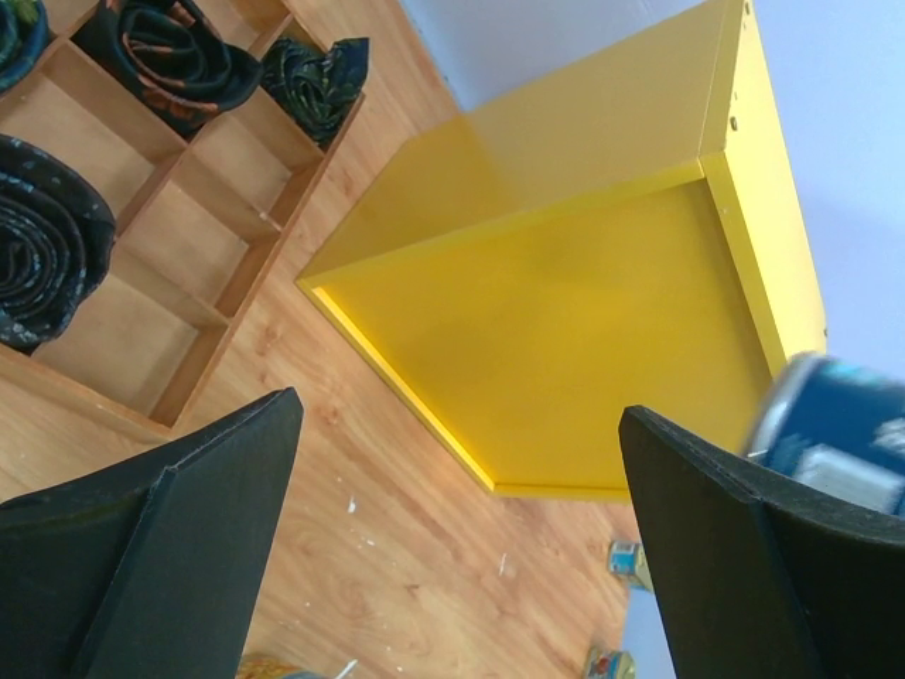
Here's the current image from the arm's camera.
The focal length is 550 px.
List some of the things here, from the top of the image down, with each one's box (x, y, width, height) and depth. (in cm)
1. rolled dark necktie: [75, 0, 187, 136]; 35.7 cm
2. yellow box: [300, 0, 526, 498]; 31.9 cm
3. wooden compartment tray: [0, 0, 361, 441]; 41.3 cm
4. rolled dark necktie: [262, 37, 107, 110]; 42.8 cm
5. rolled dark necktie: [0, 134, 116, 220]; 29.6 cm

